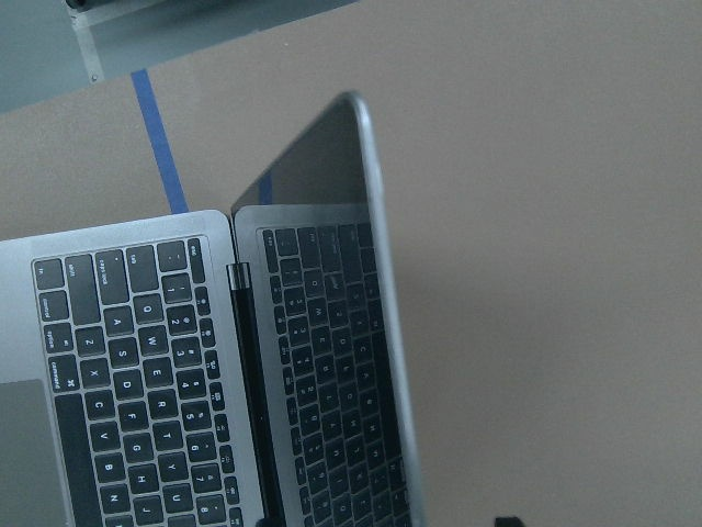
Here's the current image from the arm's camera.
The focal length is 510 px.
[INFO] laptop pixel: <133, 363>
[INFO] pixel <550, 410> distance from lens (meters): 0.31
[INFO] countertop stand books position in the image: countertop stand books not found
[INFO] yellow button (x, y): yellow button not visible
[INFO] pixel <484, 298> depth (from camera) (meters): 0.31
